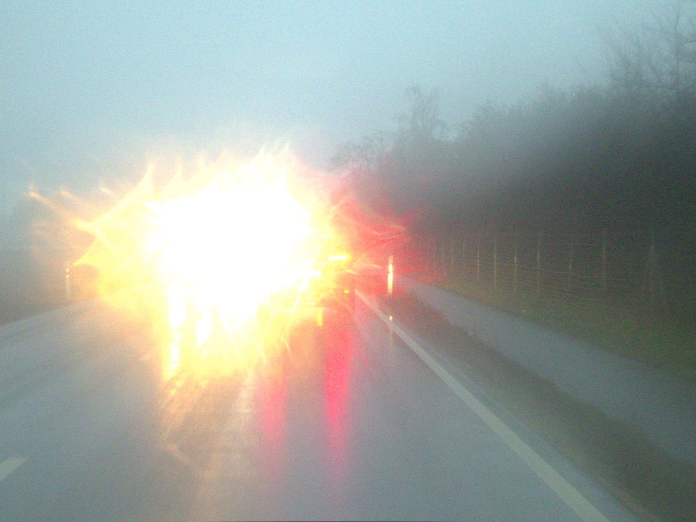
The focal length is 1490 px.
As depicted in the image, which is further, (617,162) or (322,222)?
(617,162)

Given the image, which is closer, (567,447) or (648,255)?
(567,447)

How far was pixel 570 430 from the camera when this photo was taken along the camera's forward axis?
11.8 m

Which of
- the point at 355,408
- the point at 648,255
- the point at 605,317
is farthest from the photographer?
the point at 648,255

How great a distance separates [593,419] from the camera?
13.0 m

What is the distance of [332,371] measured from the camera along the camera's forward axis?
25452 mm

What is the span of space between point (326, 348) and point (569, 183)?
21162mm

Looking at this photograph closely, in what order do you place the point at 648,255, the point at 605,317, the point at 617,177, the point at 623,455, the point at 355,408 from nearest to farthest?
the point at 623,455 < the point at 355,408 < the point at 605,317 < the point at 648,255 < the point at 617,177

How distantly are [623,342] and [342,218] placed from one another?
5241 millimetres

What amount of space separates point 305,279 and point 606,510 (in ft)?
56.6

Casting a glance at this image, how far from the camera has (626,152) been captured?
133ft

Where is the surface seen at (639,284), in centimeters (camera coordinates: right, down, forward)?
(721, 58, 3701)

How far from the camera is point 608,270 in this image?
1586 inches

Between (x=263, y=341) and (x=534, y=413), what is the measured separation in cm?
1237

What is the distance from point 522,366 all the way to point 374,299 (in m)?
8.45

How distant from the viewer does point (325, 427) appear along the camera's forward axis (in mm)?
25362

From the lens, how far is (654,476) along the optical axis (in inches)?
378

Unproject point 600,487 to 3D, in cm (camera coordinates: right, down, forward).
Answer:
(159, 142, 945)

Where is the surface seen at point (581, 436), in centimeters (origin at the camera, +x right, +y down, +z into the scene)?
(182, 136, 1162)

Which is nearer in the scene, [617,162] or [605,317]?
[605,317]

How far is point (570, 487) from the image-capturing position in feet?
29.5

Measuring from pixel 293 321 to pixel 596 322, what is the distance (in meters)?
6.88

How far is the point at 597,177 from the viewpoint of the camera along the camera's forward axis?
40.0 m
